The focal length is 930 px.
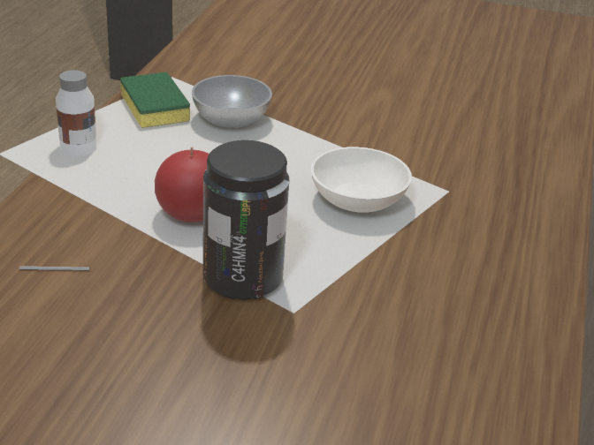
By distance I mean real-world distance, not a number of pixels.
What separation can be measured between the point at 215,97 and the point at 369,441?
0.592 metres

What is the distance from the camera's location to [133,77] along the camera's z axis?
1.219 metres

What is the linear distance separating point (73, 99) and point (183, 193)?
0.208 m

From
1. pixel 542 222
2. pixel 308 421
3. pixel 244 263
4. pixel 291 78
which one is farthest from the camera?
pixel 291 78

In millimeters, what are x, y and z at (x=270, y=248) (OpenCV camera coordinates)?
(-25, 24, 857)

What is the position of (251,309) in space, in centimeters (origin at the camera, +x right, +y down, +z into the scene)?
(-4.3, 8.2, 87.6)

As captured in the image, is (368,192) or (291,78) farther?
(291,78)

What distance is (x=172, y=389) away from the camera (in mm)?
782

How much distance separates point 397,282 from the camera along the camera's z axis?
925mm

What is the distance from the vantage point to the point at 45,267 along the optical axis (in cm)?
90.4

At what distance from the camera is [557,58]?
141.5 cm

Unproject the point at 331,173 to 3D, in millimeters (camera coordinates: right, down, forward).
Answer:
(39, -56, 1065)

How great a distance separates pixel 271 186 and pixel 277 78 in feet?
1.666

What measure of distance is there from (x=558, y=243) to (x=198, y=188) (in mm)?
387

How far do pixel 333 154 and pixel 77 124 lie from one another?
298mm

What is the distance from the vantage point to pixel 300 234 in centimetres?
98.5

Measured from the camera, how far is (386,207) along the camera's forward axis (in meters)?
1.010

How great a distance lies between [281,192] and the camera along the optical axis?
2.732 ft

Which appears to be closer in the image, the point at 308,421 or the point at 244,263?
the point at 308,421

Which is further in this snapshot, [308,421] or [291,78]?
[291,78]

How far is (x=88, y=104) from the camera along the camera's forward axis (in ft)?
3.491

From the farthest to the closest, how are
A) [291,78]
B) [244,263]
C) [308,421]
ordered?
[291,78]
[244,263]
[308,421]

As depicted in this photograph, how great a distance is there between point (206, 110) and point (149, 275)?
296mm
